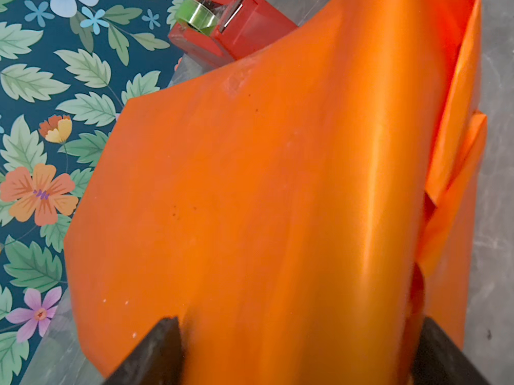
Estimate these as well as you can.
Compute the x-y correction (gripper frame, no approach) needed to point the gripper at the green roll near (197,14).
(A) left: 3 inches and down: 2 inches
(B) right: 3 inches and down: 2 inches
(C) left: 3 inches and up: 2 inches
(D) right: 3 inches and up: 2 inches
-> C
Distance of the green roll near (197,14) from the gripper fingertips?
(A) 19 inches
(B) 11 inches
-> B
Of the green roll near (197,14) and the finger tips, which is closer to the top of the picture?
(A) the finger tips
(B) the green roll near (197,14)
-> B
